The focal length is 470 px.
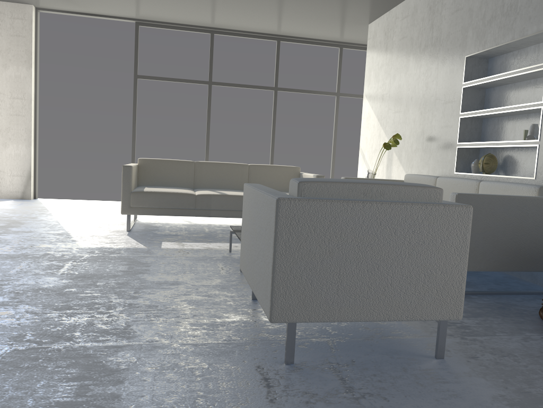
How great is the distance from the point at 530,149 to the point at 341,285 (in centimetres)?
257

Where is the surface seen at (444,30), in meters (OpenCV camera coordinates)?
(1.58, -1.59, 4.30)

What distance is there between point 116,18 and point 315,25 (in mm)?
2680

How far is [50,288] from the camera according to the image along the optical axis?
2.41 metres

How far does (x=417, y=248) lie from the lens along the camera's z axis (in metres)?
1.71

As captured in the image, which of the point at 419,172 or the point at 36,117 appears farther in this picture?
the point at 36,117

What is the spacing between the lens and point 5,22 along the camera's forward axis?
19.6ft

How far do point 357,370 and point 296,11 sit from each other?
4957 millimetres

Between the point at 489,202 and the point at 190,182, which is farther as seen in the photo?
the point at 190,182

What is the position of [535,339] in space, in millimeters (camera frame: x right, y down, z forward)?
(1161, 595, 2065)

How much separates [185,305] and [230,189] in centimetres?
278

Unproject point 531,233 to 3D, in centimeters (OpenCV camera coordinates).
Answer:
(150, 17, 272)

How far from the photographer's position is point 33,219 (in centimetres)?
459

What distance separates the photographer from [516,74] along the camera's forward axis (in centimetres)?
335

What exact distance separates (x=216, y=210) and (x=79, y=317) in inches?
95.0

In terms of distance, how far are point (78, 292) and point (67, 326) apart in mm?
488

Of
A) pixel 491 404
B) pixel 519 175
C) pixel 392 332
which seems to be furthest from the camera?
pixel 519 175

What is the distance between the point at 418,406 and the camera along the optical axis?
56.3 inches

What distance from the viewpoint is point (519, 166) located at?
3.59m

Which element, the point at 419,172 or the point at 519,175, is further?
the point at 419,172

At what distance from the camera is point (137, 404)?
135 centimetres

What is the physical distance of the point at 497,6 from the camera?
3583 mm

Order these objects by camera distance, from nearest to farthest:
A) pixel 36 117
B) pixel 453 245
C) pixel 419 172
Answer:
pixel 453 245 < pixel 419 172 < pixel 36 117
